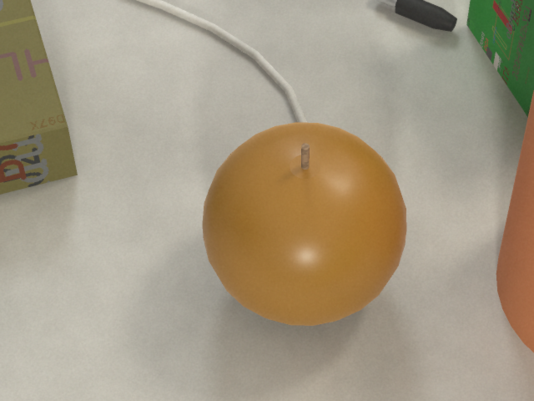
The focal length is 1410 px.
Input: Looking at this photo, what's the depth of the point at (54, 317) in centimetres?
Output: 48.5 cm.
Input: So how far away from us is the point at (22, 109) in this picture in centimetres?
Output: 50.2 cm.
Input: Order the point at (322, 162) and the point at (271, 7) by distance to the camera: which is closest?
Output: The point at (322, 162).
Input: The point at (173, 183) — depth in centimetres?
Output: 51.9 cm.
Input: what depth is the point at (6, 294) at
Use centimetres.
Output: 49.1 cm.
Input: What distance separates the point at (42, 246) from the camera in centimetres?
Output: 50.3 cm.
